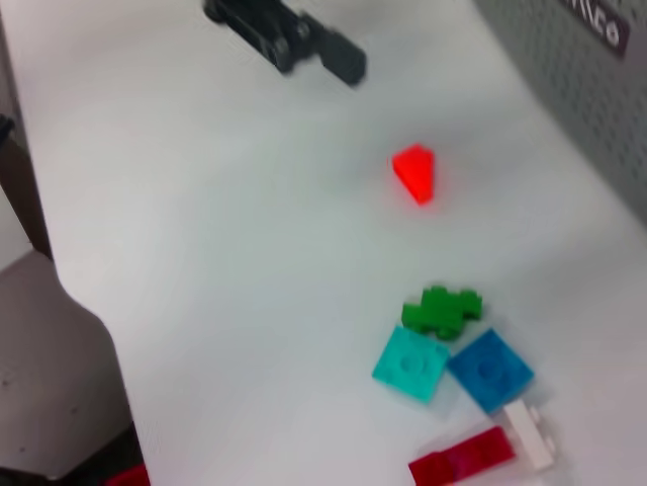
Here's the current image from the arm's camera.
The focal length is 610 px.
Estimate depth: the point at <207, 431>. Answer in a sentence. Along the camera's viewing axis, the point at <207, 431> is 33.7 cm out.
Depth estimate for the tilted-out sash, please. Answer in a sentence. This photo doesn't show any tilted-out sash.
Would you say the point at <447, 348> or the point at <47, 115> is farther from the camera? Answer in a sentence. Depth comparison of the point at <447, 348> and the point at <47, 115>: the farther is the point at <47, 115>.
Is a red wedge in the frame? Yep
